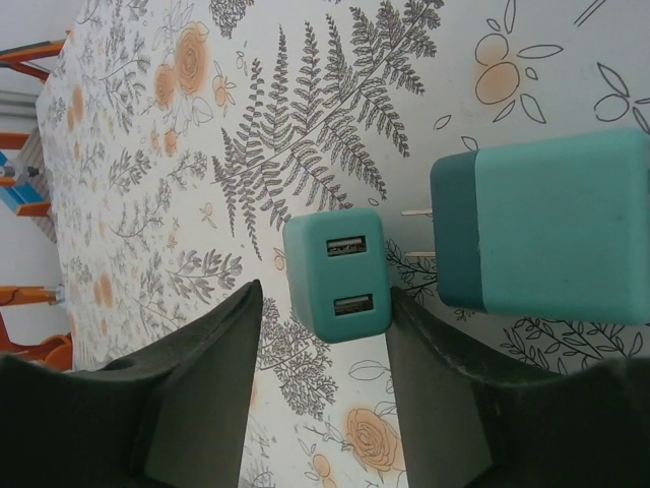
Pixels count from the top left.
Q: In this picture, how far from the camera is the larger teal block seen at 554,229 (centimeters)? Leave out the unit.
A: 8.5
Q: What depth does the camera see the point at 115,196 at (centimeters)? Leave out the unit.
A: 37.3
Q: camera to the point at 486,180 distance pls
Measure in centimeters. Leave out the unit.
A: 9.3
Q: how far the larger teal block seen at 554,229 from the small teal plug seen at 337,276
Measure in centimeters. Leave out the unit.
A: 6.0
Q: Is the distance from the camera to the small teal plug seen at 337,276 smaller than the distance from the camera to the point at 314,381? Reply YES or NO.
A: YES
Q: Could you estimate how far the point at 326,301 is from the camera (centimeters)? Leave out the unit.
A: 12.2
